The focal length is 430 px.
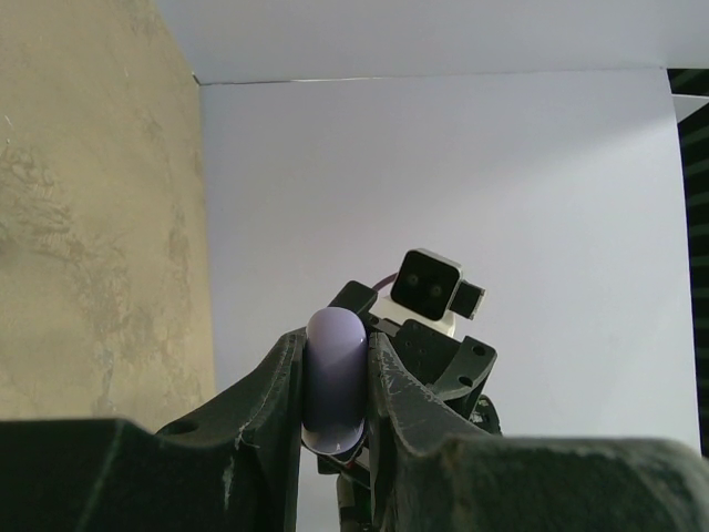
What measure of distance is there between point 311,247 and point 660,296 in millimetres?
678

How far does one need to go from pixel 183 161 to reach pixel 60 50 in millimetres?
296

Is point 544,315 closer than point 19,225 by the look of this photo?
No

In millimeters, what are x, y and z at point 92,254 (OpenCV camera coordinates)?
(-210, -12, 335)

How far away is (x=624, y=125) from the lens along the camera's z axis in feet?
2.82

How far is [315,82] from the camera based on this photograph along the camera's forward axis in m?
0.79

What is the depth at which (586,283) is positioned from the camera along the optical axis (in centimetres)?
81.2

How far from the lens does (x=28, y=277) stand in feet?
0.84

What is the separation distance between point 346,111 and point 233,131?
0.21 m

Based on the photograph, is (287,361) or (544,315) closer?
(287,361)

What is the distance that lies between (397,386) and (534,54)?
2.859 ft

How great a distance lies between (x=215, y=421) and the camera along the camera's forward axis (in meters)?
0.07

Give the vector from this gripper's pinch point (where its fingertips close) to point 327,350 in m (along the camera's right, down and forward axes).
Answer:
(-0.002, -0.001, -0.019)

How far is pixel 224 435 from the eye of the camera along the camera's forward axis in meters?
0.07

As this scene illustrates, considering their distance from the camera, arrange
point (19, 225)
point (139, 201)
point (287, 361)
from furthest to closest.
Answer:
point (139, 201) > point (19, 225) > point (287, 361)

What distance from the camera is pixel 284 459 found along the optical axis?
0.10 m

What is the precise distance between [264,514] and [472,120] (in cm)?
84.5

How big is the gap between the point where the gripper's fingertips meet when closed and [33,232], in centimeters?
23.2

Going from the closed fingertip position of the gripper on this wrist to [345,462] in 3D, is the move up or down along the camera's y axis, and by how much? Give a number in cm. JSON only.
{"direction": "down", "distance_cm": 7.6}

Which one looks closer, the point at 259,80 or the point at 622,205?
the point at 259,80

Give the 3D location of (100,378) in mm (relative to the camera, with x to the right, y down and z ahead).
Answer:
(-202, 84, 331)

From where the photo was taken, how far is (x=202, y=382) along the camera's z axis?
1.991 ft

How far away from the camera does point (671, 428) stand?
2.622 feet

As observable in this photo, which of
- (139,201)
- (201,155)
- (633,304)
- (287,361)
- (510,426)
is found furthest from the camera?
(633,304)

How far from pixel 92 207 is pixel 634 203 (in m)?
0.91

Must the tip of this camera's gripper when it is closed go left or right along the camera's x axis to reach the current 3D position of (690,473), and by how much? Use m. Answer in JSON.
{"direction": "right", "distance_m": 0.032}

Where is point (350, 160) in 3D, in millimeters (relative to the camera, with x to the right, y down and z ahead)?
(-17, -198, 781)
